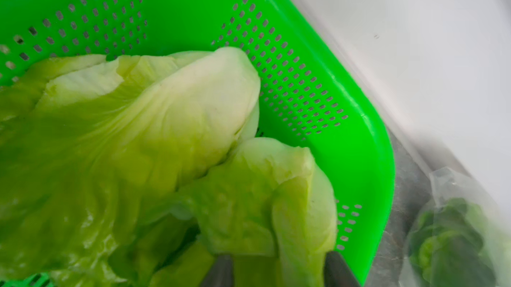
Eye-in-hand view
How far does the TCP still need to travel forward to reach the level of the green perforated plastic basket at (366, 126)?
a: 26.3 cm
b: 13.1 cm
b: 13.1 cm
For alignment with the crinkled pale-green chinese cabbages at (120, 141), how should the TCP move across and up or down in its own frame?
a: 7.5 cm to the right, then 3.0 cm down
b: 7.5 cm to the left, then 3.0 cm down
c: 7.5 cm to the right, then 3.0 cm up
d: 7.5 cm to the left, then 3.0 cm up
d: 7.5 cm to the left, then 3.0 cm up
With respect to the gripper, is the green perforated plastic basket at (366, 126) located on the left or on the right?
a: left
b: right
b: right
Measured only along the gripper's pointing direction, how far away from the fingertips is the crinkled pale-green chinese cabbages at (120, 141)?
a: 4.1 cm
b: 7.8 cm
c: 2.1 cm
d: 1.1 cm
a: 4.1 cm
